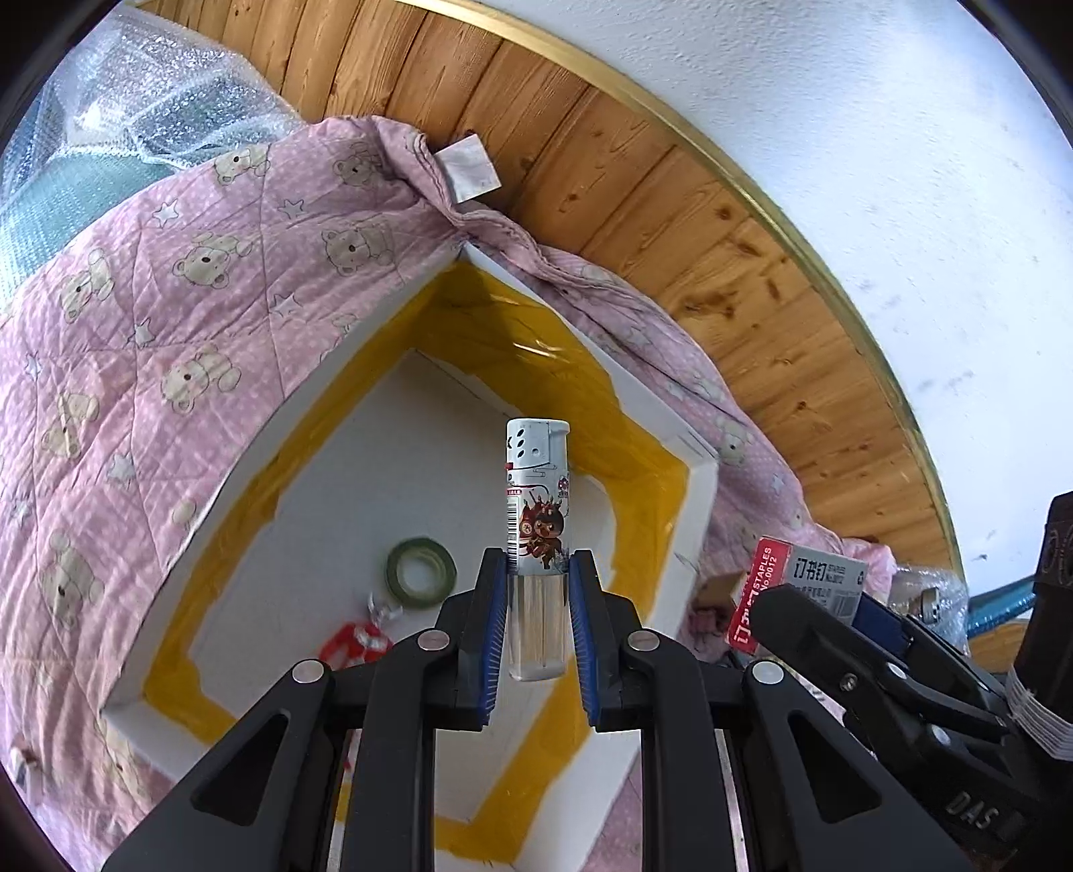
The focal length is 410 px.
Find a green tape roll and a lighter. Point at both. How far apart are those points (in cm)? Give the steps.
Green tape roll: at (422, 549), depth ≈ 26.0 cm
Lighter: at (538, 476), depth ≈ 12.2 cm
Gap in the image plane ≈ 9.4 cm
Depth gap = 26.0 - 12.2 = 13.8 cm
Straight-line distance = √(gap in the image plane² + depth gap²) = √(9.4² + 13.8²) = 16.7 cm
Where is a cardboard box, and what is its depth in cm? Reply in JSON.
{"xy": [385, 449], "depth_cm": 27.2}
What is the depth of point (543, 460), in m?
0.123
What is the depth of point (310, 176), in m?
0.274
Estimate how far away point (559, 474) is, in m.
0.125
